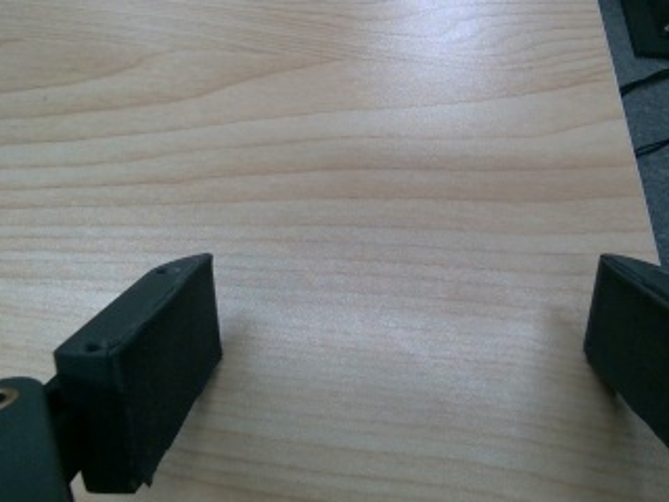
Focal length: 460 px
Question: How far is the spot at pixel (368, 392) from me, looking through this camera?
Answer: 13 cm.

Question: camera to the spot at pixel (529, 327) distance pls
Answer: 14 cm.

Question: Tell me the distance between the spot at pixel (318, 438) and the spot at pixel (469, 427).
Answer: 4 cm.

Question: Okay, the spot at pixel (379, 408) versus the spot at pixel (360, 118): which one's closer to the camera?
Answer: The spot at pixel (379, 408).

